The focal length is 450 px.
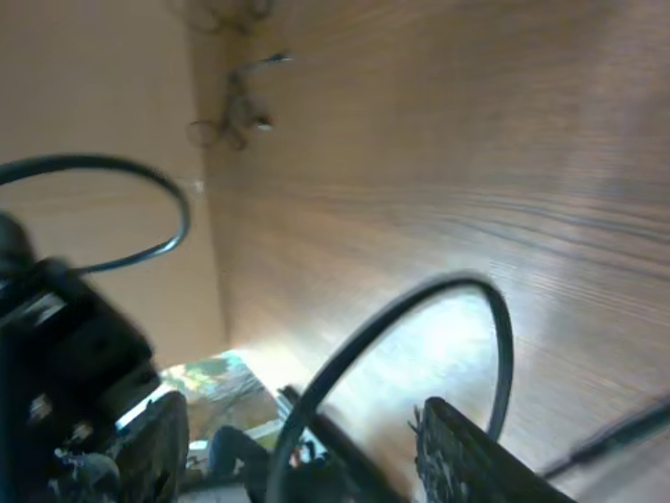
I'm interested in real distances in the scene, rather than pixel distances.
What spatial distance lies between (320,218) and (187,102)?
54.1 centimetres

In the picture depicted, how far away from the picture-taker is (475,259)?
35.5 centimetres

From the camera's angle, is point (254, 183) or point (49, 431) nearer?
point (49, 431)

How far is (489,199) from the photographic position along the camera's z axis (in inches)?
13.10

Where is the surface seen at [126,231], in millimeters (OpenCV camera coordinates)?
(-434, -42, 914)

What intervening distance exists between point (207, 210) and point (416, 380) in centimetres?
69.0

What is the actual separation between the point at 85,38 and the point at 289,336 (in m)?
0.67

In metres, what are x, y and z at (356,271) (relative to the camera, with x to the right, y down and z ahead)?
(0.023, 0.022, 0.506)

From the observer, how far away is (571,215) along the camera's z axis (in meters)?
0.28

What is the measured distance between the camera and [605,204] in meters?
0.26

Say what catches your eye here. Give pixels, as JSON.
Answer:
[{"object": "cable", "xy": [425, 291]}]

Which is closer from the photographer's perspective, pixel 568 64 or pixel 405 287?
pixel 568 64

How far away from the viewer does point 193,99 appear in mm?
932

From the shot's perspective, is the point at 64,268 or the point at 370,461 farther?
the point at 370,461

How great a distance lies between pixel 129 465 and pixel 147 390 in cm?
13.7

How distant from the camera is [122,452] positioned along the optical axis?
0.213 ft

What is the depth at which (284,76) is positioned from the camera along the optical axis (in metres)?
0.57

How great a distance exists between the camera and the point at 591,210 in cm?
27.1
